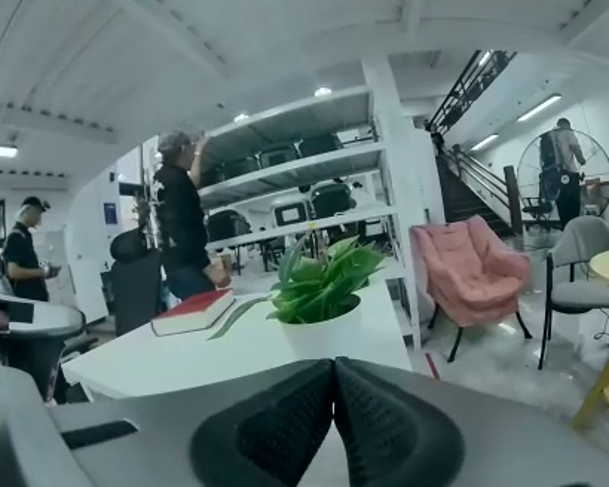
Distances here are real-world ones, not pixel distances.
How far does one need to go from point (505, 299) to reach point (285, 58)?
287.4cm

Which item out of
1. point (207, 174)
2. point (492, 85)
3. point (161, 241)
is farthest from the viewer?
point (492, 85)

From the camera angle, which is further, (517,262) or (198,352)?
(517,262)

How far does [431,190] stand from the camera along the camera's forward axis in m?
3.25

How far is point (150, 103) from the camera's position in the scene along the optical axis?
7.561ft

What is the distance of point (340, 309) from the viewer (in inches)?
11.53

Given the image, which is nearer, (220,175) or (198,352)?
(198,352)

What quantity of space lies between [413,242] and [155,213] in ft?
6.07

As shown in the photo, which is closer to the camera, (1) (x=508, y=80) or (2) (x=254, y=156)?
(2) (x=254, y=156)

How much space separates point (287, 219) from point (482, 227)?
1.57 meters

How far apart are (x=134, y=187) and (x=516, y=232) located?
27.936ft

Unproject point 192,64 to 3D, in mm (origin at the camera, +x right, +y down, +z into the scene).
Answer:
(-1227, -1858, 1914)

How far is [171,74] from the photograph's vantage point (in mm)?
1970

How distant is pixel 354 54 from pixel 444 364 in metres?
2.85

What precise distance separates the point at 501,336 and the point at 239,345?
1867 millimetres

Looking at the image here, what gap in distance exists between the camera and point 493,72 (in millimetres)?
2793

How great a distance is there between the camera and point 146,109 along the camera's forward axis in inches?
93.67

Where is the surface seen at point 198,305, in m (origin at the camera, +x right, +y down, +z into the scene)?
(-0.331, 0.188, 0.661)

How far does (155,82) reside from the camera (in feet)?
6.55

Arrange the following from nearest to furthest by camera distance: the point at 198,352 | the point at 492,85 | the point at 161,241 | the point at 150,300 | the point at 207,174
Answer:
the point at 198,352 < the point at 150,300 < the point at 161,241 < the point at 207,174 < the point at 492,85

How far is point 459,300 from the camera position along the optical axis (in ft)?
3.81

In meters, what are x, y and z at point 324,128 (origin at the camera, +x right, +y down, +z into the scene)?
(0.162, -1.042, 1.897)

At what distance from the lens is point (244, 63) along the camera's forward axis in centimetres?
206.8
